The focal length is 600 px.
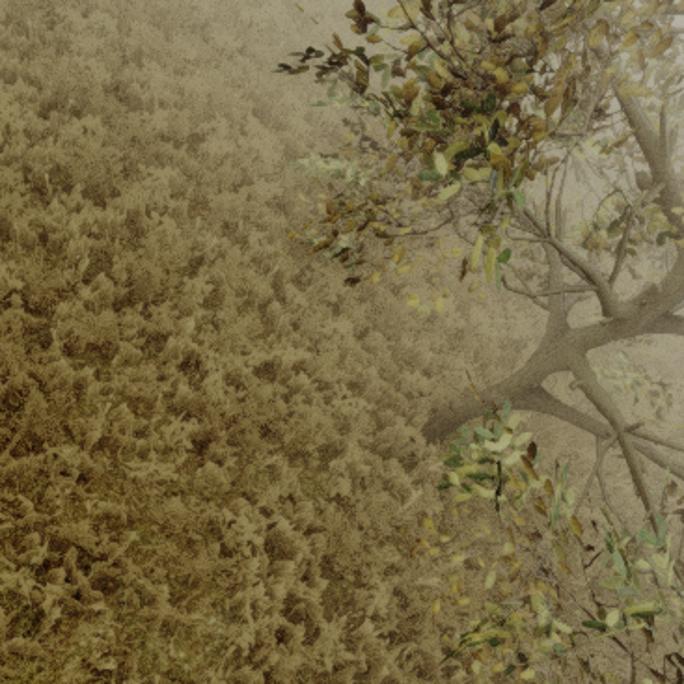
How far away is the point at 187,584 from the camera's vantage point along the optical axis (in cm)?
542

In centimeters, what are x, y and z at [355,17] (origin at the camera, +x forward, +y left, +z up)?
(308, -5, 167)

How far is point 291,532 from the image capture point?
593cm

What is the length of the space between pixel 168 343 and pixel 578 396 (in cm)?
671

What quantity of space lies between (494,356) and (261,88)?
19.4 ft

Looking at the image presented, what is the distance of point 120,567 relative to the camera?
5.20 metres

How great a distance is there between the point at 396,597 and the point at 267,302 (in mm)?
3916

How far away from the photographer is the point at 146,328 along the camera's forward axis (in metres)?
6.53

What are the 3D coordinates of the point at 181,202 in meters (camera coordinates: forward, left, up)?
(7.77, 2.15, 1.85)

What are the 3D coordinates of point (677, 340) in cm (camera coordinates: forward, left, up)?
(1199, -641, 3)

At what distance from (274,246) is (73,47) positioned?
4.09 meters

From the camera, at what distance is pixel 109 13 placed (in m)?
8.98

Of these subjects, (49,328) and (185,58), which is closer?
(49,328)

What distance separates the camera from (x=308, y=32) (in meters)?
12.2

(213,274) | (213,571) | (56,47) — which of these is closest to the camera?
(213,571)

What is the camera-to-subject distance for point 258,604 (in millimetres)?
5442

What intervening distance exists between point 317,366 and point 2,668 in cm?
442

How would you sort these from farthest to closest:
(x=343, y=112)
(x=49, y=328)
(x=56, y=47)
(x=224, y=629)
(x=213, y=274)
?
1. (x=343, y=112)
2. (x=56, y=47)
3. (x=213, y=274)
4. (x=49, y=328)
5. (x=224, y=629)

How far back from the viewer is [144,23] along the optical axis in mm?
9244

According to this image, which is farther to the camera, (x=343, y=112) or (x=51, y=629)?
(x=343, y=112)

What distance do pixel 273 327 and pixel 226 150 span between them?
2871 mm

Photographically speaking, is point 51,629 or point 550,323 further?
point 550,323

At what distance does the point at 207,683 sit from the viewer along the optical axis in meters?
5.06
